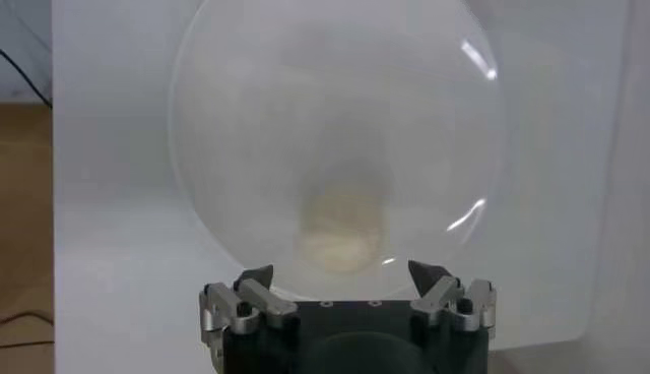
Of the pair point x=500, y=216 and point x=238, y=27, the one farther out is point x=500, y=216.
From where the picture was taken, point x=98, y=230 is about 27.5 cm away.
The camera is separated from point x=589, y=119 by 40.1 cm.
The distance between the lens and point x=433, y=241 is 35.8 cm.
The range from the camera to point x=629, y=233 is 40.2 cm.
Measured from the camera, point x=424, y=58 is 32.9 cm away.
